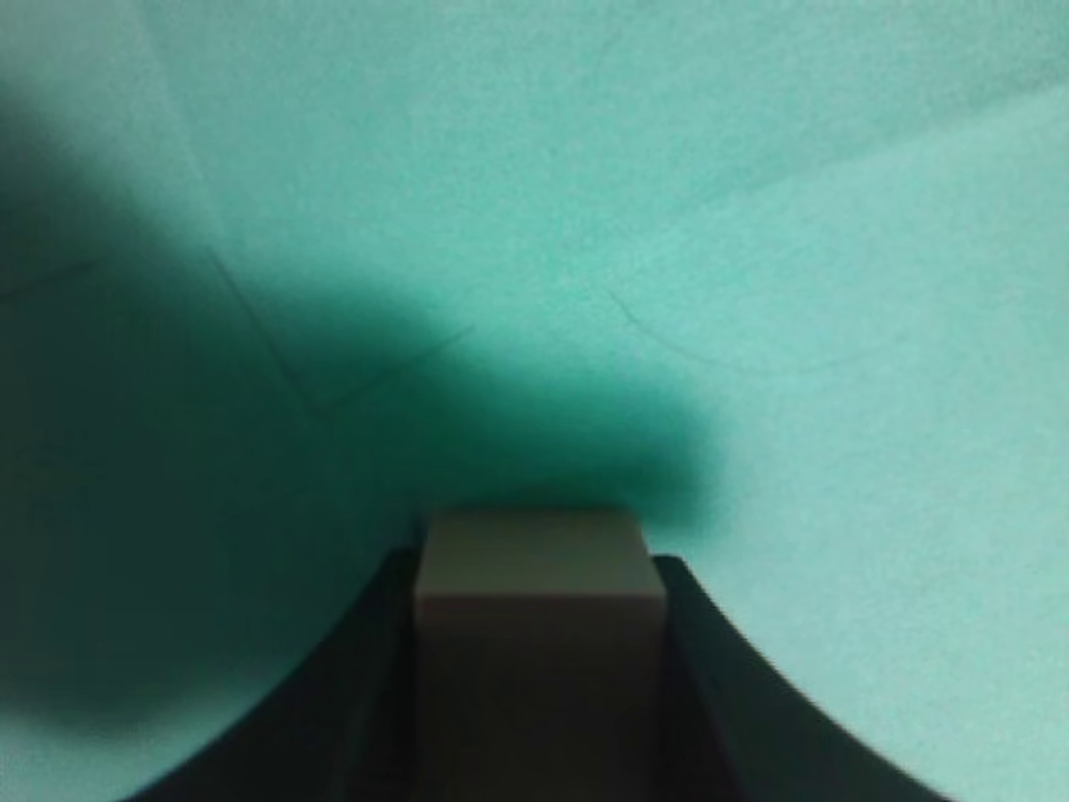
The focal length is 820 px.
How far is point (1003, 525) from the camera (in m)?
0.132
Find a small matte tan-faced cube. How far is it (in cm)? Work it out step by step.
Position in the image: (540, 602)
Edges: (420, 655), (660, 655)
Apparent span = 660 - 420 = 240 px
True span ≈ 2.9 cm
Depth = focal length × true span / apparent span = 820 × 2.9 / 240 = 9.9 cm
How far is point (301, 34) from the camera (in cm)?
11.2
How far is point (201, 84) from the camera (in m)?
0.112
